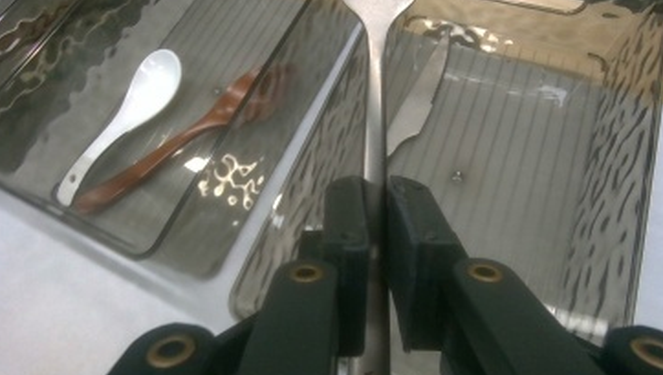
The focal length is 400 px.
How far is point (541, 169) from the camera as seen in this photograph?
25.6 centimetres

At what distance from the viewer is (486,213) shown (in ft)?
0.820

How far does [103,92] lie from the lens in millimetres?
305

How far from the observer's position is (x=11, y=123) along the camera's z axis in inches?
10.47

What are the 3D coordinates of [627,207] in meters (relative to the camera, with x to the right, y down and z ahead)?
(0.136, 0.009, 0.180)

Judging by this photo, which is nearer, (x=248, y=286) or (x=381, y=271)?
(x=381, y=271)

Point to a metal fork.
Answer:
(372,72)

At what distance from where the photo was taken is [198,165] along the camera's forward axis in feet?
0.946

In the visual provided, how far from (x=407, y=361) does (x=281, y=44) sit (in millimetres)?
192

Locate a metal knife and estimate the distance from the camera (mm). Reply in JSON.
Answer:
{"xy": [418, 99], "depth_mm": 285}

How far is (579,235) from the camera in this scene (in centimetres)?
22.6

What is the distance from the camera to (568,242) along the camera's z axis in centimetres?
23.7

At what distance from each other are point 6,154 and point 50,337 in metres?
0.124

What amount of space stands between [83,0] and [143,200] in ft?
0.469

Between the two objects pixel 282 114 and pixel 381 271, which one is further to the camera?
pixel 282 114

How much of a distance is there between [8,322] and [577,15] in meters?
0.430

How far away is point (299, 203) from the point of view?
0.209 m

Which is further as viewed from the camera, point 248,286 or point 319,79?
point 319,79

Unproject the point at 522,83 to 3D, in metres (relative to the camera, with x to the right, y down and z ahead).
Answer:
(0.138, -0.075, 0.281)
